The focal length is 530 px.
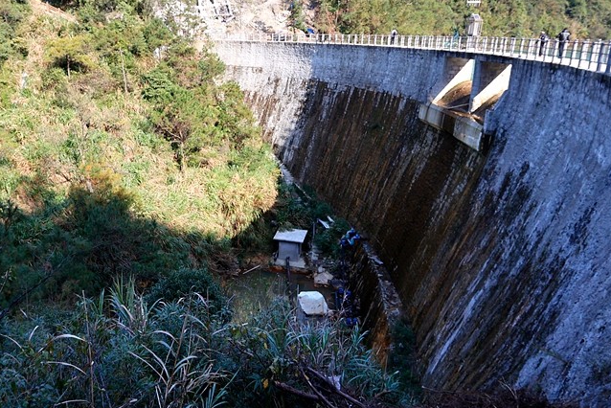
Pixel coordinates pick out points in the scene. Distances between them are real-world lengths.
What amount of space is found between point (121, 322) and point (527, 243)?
7.28m

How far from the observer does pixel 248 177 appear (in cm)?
2352

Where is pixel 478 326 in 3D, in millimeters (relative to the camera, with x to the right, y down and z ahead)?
(2976, 2125, 9834)

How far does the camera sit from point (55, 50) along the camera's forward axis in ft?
80.1

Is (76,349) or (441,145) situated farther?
(441,145)

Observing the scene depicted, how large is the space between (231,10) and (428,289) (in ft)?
152

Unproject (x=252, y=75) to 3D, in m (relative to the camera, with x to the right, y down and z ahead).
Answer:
(-4.16, -9.82, 39.46)

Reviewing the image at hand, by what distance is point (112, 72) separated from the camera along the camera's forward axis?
2510 cm

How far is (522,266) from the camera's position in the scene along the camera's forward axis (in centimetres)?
957

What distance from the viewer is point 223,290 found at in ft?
53.7

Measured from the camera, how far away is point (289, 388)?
4962 millimetres

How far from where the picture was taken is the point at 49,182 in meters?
19.3

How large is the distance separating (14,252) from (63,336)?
10742mm

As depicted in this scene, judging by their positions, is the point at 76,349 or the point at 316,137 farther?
the point at 316,137

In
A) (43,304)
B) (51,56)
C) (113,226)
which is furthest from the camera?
(51,56)

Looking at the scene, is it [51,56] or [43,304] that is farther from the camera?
[51,56]

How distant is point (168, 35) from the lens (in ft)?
91.0

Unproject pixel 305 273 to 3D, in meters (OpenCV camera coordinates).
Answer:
(-0.08, 2.73, 21.35)

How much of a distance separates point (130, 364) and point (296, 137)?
26470 mm

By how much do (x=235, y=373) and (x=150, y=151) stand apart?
1896 cm

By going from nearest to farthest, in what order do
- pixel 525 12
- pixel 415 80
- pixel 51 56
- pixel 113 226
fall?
1. pixel 113 226
2. pixel 415 80
3. pixel 51 56
4. pixel 525 12

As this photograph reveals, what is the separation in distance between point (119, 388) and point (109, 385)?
0.09 metres

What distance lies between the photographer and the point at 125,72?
2552cm
